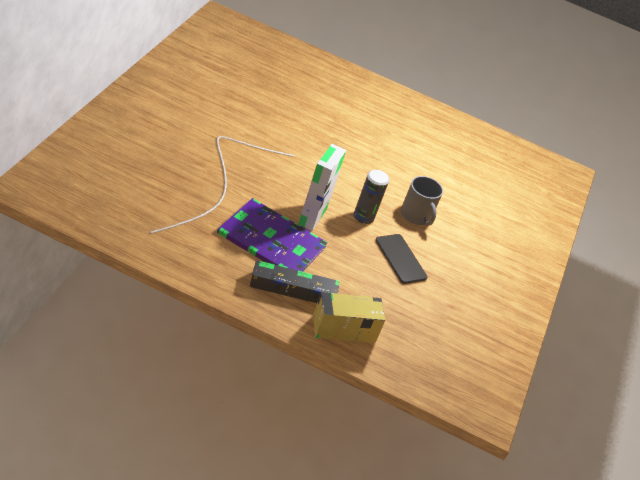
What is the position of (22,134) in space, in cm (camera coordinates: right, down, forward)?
(-65.9, -23.4, 208.4)

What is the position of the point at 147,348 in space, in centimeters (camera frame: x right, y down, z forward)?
(-47.8, 30.1, 261.1)

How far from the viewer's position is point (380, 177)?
2.179 m

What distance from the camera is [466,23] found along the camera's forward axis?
14.387 feet

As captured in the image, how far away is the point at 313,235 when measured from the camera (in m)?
2.163

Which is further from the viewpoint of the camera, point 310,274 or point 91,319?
point 91,319

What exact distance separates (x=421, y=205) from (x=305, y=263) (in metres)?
0.349

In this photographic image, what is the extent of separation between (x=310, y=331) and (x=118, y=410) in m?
0.737

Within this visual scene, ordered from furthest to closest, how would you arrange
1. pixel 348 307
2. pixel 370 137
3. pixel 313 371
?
pixel 313 371 → pixel 370 137 → pixel 348 307

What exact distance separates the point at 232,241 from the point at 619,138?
2426 millimetres

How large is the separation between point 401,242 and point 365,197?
0.139 meters

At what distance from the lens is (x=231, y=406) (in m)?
2.540

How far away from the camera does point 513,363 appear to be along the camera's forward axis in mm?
2045

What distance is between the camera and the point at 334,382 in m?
2.684

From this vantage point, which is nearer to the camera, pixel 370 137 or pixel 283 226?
pixel 283 226

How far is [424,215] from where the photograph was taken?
2.280 m

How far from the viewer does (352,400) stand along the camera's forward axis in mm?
2653

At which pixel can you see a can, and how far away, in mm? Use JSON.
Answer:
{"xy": [371, 196], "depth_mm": 2190}
